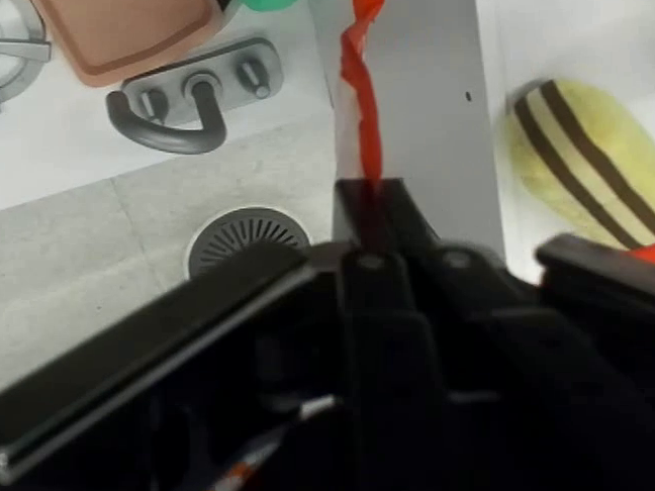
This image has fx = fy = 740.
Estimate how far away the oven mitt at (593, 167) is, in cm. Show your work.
Actual size ~ 5.0 cm
Edge pixels: (553, 208), (638, 123)
Size in the image = sqrt((638 - 553)**2 + (208 - 123)**2) = 120 px
Depth = focal length * actual size / size in the image = 740 * 5.0 / 120 = 30.8 cm
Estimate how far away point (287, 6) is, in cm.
69.9
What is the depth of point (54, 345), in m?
1.396
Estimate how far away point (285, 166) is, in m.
1.286
